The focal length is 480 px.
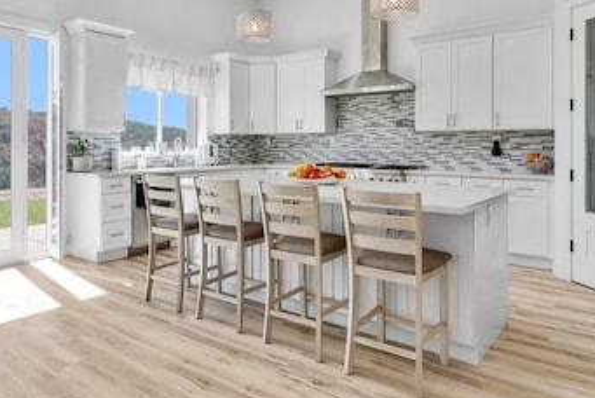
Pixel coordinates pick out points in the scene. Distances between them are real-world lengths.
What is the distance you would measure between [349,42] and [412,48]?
0.94m

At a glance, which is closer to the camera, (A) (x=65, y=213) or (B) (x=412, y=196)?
(B) (x=412, y=196)

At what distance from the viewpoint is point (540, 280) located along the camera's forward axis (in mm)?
4535

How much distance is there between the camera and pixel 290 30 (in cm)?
693

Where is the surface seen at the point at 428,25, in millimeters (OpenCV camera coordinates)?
(1532, -2105, 5807)

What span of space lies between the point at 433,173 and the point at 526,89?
120cm

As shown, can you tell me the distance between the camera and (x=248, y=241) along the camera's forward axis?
3.14m

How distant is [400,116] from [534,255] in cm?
214

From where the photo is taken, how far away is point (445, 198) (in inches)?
111

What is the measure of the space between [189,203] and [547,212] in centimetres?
328

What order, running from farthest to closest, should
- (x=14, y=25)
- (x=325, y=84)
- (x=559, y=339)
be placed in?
(x=325, y=84), (x=14, y=25), (x=559, y=339)

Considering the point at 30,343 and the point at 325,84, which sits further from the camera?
the point at 325,84

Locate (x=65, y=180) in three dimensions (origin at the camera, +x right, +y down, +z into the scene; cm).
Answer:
(-241, -19, 473)

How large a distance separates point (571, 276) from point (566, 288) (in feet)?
0.80

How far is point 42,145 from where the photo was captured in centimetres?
461

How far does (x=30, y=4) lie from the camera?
13.8 feet

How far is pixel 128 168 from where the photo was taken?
5.51 m

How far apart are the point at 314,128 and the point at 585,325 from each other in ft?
12.6

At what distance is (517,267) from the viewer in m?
4.99

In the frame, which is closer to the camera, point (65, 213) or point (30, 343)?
point (30, 343)

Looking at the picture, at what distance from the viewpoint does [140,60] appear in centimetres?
550

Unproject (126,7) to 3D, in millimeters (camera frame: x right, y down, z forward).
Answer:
(-2009, -2241, 5203)

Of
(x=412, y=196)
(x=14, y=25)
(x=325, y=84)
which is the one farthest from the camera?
(x=325, y=84)
